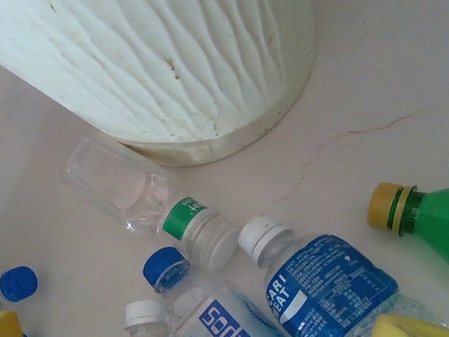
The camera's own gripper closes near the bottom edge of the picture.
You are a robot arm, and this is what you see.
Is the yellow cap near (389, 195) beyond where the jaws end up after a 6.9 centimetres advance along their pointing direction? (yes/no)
Yes
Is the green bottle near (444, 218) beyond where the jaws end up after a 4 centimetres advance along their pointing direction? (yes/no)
Yes
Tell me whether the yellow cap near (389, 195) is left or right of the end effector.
right
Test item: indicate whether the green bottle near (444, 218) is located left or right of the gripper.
right
